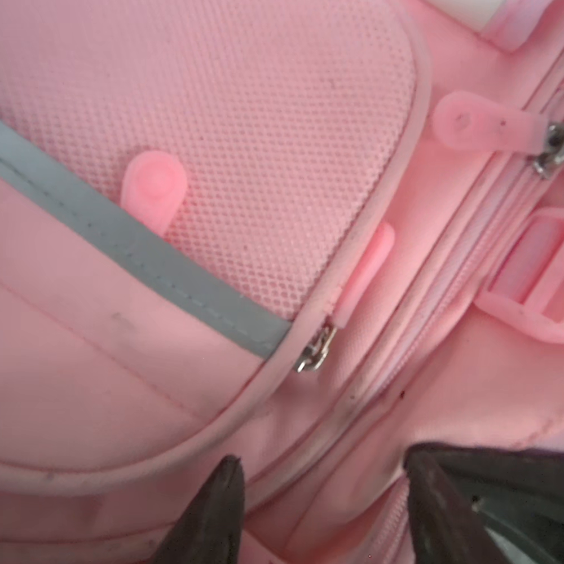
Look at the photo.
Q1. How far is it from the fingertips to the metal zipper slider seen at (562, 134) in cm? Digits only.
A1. 10.2

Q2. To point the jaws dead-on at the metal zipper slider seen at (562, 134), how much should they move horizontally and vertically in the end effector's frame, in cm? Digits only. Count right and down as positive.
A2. (6.2, -7.0)

